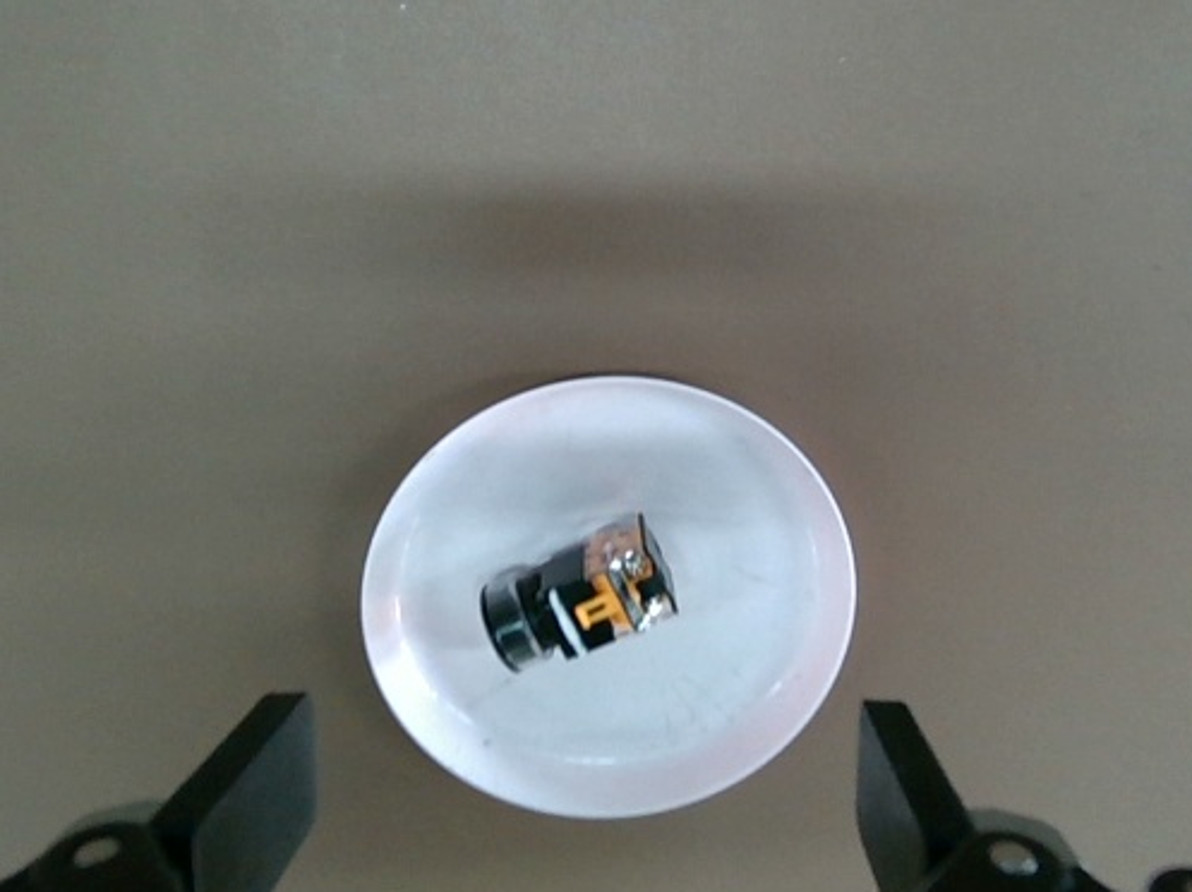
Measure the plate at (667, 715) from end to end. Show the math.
Real size ≈ 18.4 cm
Edges: (363, 597), (855, 597)
Size in pixels = 855 - 363 = 492 px
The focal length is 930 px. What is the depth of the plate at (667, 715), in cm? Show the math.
Distance = focal length * real size / size in pixels = 930 * 18.4 / 492 = 34.8 cm
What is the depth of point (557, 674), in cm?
37.1
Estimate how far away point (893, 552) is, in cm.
37.1
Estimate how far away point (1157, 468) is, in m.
0.371
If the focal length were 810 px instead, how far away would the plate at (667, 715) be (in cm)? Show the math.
Distance = focal length * real size / size in pixels = 810 * 18.4 / 492 = 30.3 cm
